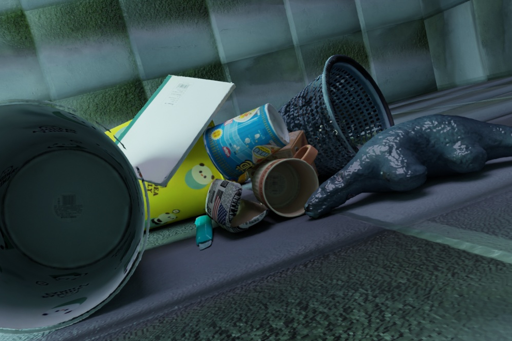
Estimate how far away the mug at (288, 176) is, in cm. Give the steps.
Edge pixels: (301, 147), (301, 215)
True size ≈ 10.2 cm
Size in pixels = 215 - 147 = 68 px
Focal length ≈ 470 px
Distance from the camera = focal length · true size / size in pixels = 470 · 10.2 / 68 = 70.5 cm
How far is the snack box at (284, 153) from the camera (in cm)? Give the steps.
Edge pixels: (247, 172), (316, 169)
True size ≈ 12.0 cm
Size in pixels = √((316 - 247)² + (172 - 169)²) = 69 px
Distance from the camera = focal length · true size / size in pixels = 470 · 12.0 / 69 = 81.7 cm
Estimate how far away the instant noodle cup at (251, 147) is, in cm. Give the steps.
Edge pixels: (212, 163), (279, 113)
True size ≈ 13.0 cm
Size in pixels = √((279 - 212)² + (163 - 113)²) = 84 px
Distance from the camera = focal length · true size / size in pixels = 470 · 13.0 / 84 = 72.7 cm
